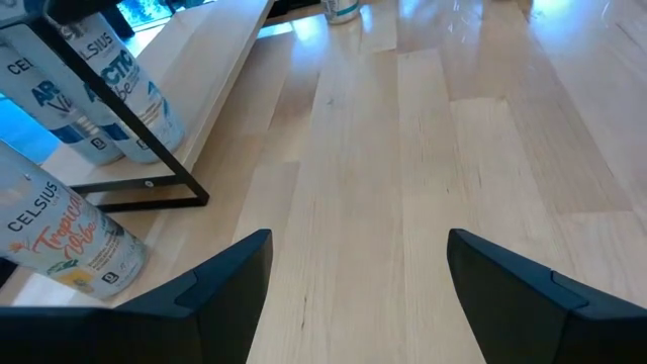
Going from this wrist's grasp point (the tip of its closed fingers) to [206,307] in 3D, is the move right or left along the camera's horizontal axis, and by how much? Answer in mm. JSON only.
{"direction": "left", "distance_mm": 33}

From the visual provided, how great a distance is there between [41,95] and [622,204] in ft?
1.372

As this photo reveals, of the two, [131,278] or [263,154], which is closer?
[131,278]

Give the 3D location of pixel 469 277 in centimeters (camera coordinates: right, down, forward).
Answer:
(4.0, 2.6, 9.0)

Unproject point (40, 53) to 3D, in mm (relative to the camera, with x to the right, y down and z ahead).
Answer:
(-184, -85, 209)

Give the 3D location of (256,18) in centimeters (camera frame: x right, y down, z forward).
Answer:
(-9.7, -23.0, 44.8)

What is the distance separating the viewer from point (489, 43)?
1.132 feet

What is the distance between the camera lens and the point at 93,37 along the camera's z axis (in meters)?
0.220

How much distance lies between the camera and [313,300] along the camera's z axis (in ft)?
0.717

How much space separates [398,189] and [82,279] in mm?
248

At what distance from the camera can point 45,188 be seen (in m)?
0.207

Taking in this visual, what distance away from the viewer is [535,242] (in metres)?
0.204

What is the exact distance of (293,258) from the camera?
0.798 ft

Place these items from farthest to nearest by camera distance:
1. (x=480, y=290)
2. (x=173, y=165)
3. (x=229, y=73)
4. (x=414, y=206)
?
(x=229, y=73) → (x=173, y=165) → (x=414, y=206) → (x=480, y=290)

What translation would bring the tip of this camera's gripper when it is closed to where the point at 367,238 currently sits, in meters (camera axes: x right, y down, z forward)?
(0.020, 0.019, 0.129)

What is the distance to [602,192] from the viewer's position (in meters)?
0.213

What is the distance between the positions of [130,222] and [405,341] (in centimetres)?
27.5

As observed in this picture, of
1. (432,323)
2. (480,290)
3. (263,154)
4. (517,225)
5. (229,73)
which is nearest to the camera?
(480,290)

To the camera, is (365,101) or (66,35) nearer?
(66,35)

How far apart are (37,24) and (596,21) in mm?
456

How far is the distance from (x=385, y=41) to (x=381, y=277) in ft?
1.000

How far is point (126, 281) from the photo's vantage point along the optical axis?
0.265 m

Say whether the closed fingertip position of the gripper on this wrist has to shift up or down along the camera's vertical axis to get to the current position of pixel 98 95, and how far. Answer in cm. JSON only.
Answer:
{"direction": "up", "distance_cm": 7.7}

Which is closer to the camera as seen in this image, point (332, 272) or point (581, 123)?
point (332, 272)

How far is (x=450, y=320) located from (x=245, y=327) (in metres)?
0.148

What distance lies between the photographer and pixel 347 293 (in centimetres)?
21.6

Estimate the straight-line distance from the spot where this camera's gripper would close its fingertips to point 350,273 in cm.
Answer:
12.2
